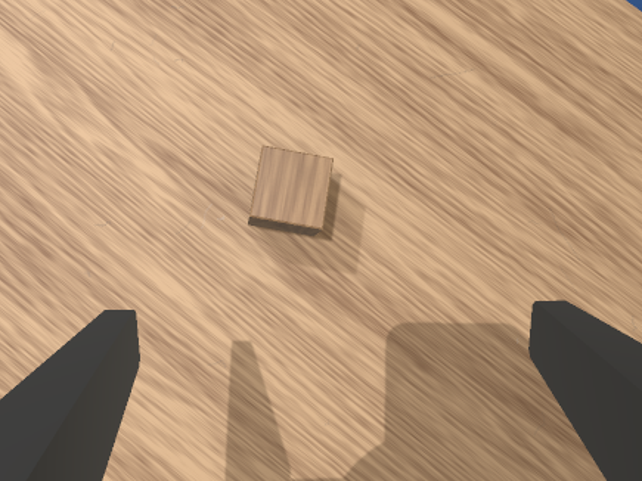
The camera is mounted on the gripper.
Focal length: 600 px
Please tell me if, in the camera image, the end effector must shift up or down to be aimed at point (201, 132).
Up
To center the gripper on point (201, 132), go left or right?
Left
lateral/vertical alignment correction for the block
Left: 0.6 centimetres; up: 0.2 centimetres
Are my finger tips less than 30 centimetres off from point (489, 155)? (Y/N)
Y
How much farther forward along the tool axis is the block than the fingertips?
9.6 centimetres
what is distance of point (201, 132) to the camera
24.4 centimetres
